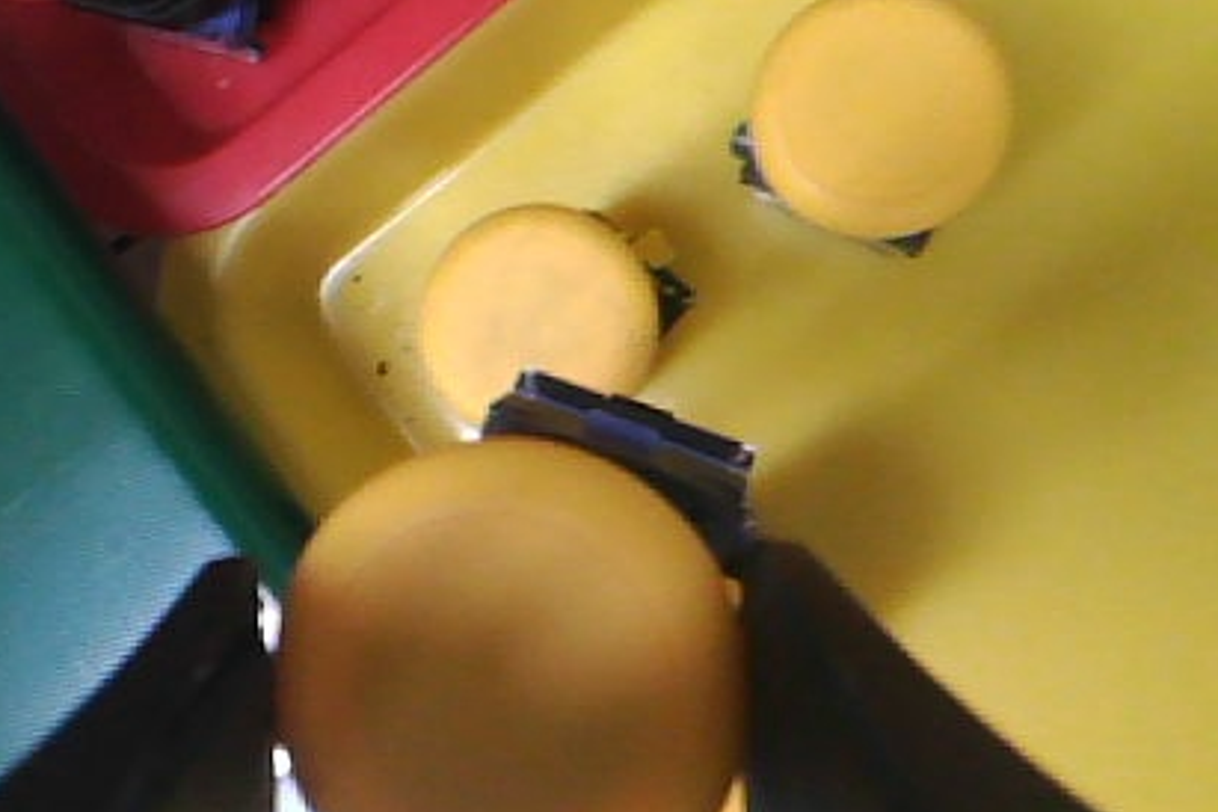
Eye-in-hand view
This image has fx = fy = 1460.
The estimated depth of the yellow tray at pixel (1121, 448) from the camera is 28.2 cm.
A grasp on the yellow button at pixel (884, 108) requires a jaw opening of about 3.8 cm.
